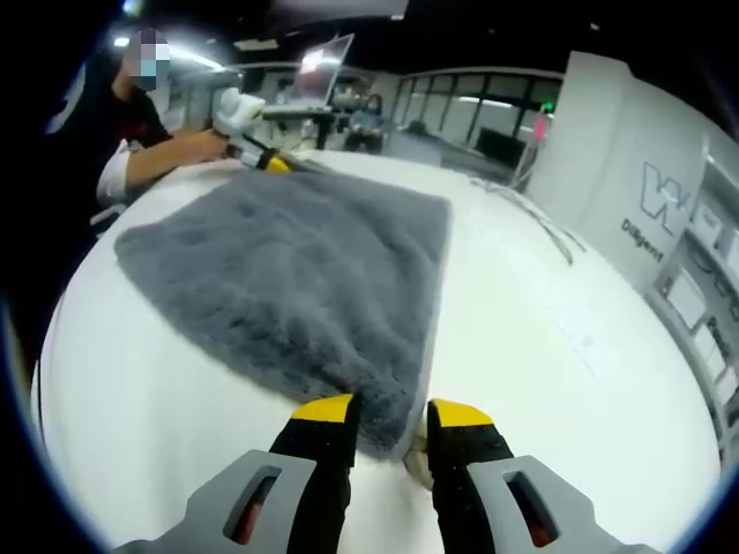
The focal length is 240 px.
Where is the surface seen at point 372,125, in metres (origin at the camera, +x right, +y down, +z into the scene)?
(-0.165, -2.234, 2.839)

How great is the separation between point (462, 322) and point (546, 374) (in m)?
0.089

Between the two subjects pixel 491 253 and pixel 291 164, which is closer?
pixel 491 253

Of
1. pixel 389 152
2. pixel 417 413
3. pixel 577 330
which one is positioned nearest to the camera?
pixel 417 413

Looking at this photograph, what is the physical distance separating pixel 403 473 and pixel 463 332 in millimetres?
115

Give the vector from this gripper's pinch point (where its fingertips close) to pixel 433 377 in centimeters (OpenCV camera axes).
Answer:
(2.0, 0.1, 1.8)

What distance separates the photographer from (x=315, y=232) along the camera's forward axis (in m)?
0.202

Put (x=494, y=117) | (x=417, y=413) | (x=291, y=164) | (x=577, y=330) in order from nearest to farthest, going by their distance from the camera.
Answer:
(x=417, y=413) → (x=577, y=330) → (x=291, y=164) → (x=494, y=117)

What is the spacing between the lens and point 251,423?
97mm

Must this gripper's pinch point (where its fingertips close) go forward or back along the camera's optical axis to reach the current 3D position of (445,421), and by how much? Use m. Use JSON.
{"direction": "back", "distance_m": 0.045}

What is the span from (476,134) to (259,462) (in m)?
4.718

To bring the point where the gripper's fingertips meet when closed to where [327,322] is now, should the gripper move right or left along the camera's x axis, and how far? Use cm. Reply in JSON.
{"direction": "left", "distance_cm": 4.3}

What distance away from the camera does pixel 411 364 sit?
12.9 cm

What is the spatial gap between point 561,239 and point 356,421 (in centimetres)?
65.7

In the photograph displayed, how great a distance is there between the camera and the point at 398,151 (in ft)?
7.895

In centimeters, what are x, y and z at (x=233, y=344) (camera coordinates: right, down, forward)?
(-8.5, 3.2, 11.8)

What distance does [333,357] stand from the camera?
0.387 ft

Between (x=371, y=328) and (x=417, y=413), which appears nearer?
(x=417, y=413)

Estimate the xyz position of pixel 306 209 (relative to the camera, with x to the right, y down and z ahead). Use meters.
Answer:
(-0.080, -0.081, 0.236)

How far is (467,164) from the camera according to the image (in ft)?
6.622

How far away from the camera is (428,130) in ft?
7.783

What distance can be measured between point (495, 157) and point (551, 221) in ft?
9.165

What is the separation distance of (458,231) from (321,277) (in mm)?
242

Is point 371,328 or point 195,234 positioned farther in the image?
point 195,234

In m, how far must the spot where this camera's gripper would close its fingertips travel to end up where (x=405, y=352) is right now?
0.020

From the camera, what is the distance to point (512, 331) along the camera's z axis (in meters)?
0.195

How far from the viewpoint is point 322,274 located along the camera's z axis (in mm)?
165
